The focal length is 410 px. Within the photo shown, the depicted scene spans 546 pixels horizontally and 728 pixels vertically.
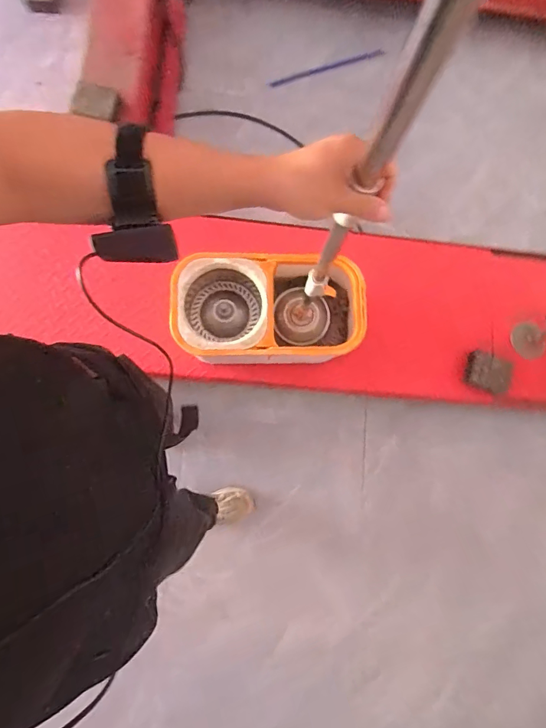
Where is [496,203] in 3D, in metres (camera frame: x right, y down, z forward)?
(0.777, -0.556, 1.388)

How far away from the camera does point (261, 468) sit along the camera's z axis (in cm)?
131.8

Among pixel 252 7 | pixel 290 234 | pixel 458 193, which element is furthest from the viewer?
pixel 252 7

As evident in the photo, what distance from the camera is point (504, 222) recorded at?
139.8cm

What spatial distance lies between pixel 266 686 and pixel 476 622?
2.147 feet

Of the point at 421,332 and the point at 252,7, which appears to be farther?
the point at 252,7

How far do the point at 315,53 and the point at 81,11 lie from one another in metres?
0.816

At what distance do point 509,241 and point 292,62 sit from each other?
106.1 cm

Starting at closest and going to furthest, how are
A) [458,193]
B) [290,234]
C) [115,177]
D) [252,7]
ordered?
[115,177]
[290,234]
[458,193]
[252,7]

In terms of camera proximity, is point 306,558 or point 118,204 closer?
point 118,204

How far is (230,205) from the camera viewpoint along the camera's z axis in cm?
36.4

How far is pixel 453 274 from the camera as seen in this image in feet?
4.052

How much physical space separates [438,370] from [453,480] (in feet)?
1.115

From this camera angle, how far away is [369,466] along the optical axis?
1.292 m

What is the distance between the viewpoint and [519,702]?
1214mm

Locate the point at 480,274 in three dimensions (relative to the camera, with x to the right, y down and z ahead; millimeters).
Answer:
(636, -272, 1231)

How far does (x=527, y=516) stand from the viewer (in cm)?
119.9

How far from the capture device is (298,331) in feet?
3.518

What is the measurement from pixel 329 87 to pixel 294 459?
1347 millimetres

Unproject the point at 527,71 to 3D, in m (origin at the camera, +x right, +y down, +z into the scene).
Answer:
(0.916, -1.046, 1.413)

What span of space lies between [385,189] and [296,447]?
3.449ft

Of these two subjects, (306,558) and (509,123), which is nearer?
(306,558)

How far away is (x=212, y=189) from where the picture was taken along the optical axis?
1.129 feet
